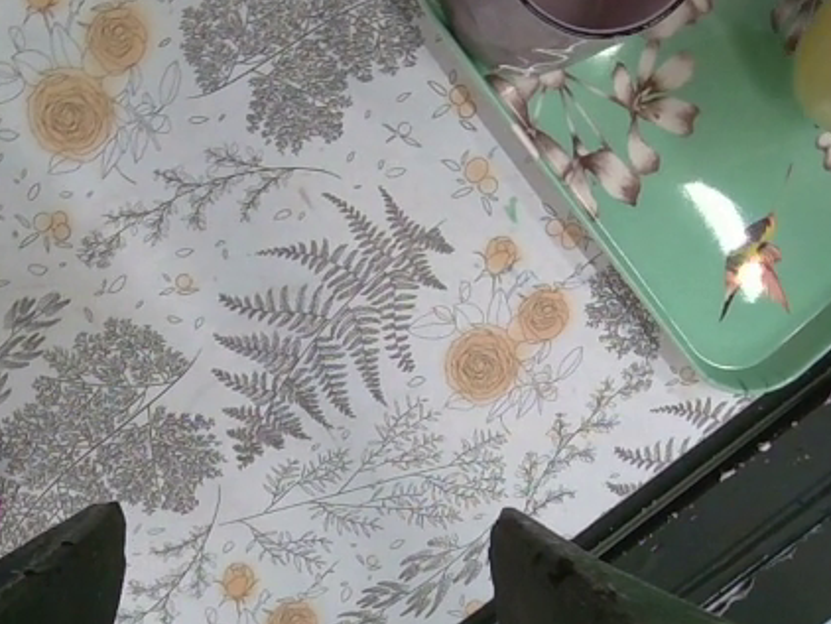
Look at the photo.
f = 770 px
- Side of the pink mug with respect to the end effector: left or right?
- right
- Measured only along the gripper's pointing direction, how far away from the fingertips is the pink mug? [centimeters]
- about 22.0 centimetres
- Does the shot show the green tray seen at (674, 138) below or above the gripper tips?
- above
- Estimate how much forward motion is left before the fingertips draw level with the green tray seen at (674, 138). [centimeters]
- about 27.8 centimetres
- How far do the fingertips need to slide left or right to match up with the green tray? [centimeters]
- 18.4 centimetres right
